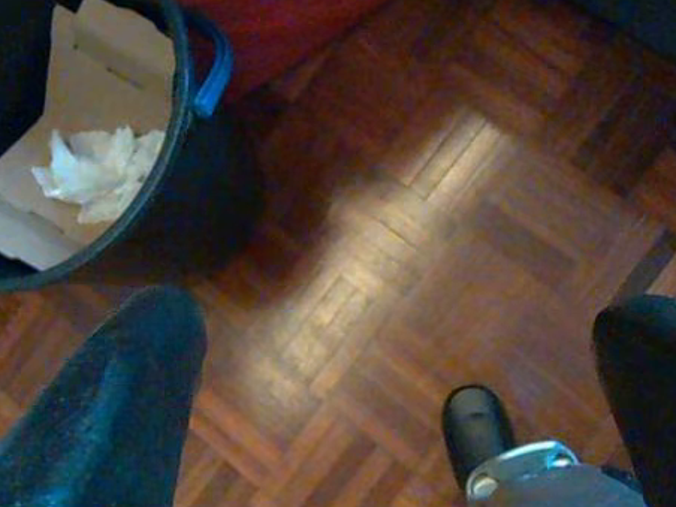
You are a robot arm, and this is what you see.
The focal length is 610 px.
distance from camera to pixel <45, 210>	579 millimetres.
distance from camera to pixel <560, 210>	638 millimetres.
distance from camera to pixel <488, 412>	594 millimetres.
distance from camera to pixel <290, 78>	720 millimetres.
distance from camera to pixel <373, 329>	652 millimetres.
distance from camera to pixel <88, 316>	721 millimetres.
